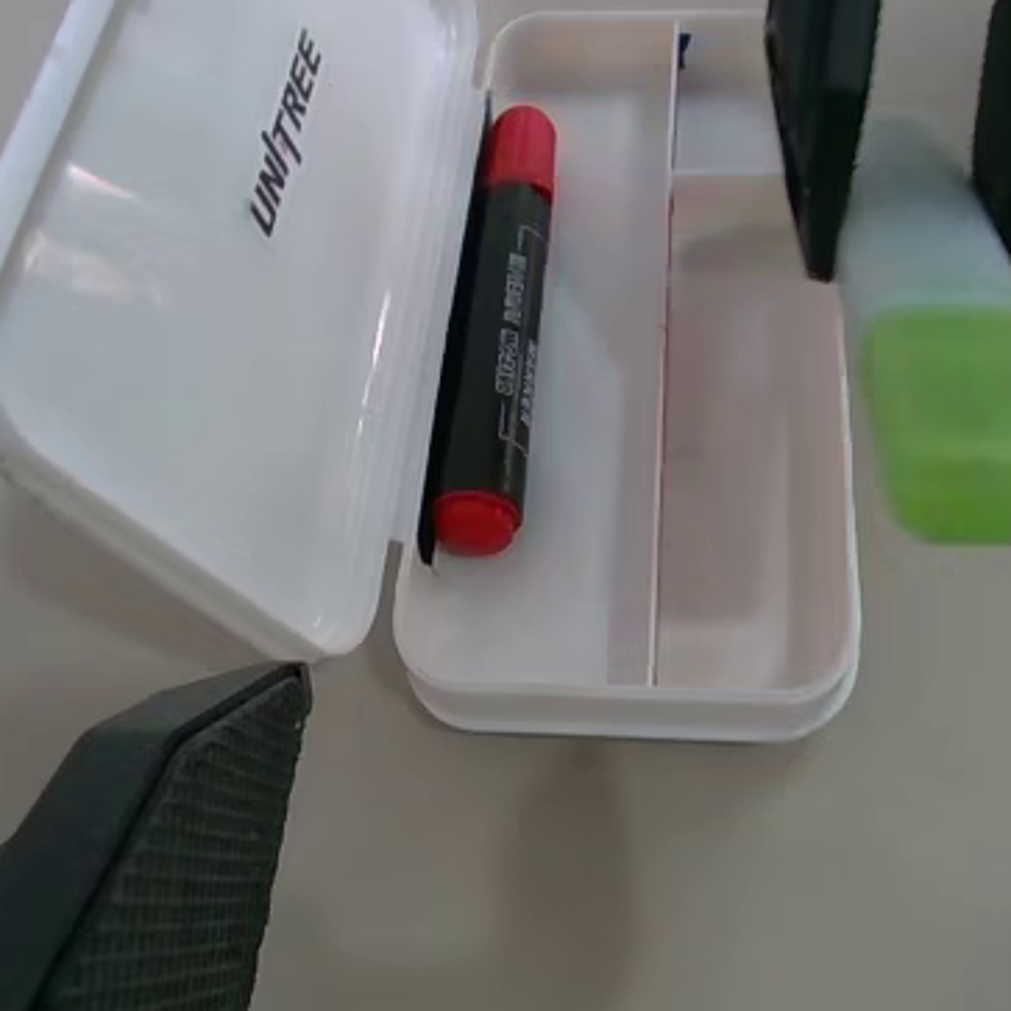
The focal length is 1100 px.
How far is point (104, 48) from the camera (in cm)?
15.9
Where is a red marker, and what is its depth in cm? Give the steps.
Location: (494, 330)
Edge pixels: (466, 327), (536, 334)
Span in pixels = sqrt((536 - 466)^2 + (334 - 327)^2) = 70 px
True span: about 1.5 cm
Distance = focal length * true span / span in pixels = 1100 * 1.5 / 70 = 23.6 cm
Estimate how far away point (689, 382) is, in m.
0.25
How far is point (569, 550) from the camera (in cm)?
23.4
